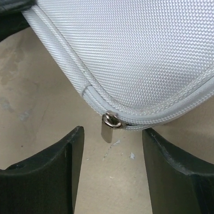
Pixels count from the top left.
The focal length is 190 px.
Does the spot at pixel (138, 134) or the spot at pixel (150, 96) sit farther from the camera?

the spot at pixel (138, 134)

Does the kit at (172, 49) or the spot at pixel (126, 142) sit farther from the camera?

the spot at pixel (126, 142)

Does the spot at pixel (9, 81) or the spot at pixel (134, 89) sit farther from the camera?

the spot at pixel (9, 81)

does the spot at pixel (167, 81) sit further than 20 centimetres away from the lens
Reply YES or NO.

NO

